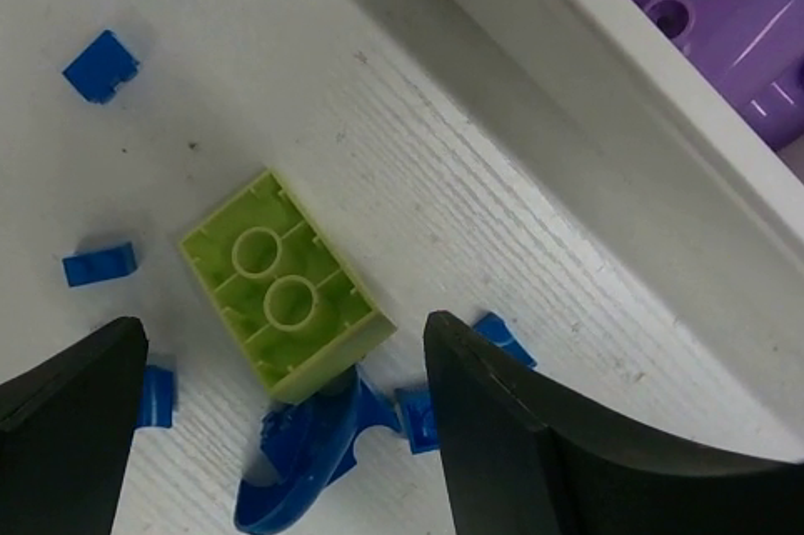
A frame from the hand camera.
**Taking min over x of the image's centre point and the small blue brick at column 105, row 64, which would be picked, the centre or the object?**
The object

**Suppose a coordinate system puts the small blue brick at column 105, row 64 at a higher x than the lime-green brick at column 294, row 305. Toward which image side, right or left, does x increase?**
Left

